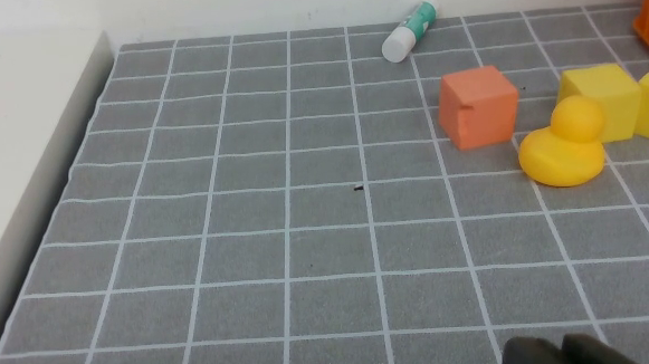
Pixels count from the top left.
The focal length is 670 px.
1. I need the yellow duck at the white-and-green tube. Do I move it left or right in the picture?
Left
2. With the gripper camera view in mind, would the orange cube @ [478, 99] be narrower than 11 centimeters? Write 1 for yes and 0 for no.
1
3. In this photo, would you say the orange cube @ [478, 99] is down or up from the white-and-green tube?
Down
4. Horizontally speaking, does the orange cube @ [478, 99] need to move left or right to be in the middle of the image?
Left
